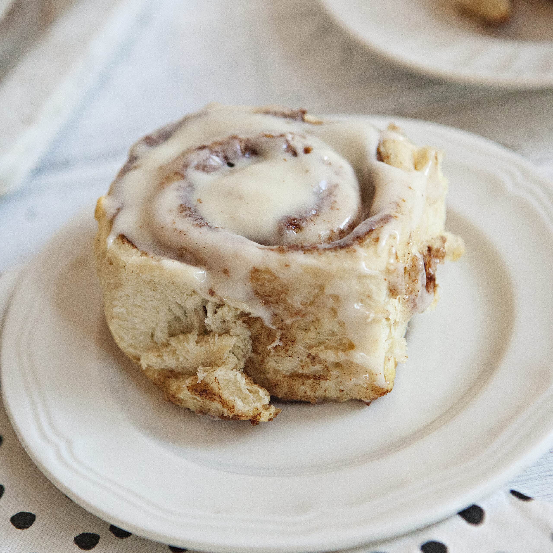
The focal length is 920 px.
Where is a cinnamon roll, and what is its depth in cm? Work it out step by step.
Location: (270, 256)
Edges: (104, 289), (444, 223)
Apparent size = √((444 - 104)² + (289 - 223)²) = 346 px
True size ≈ 8.7 cm
Depth = focal length · true size / apparent size = 920 · 8.7 / 346 = 23.1 cm
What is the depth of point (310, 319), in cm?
22.4
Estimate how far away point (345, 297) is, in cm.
21.6
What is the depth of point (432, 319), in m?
0.252
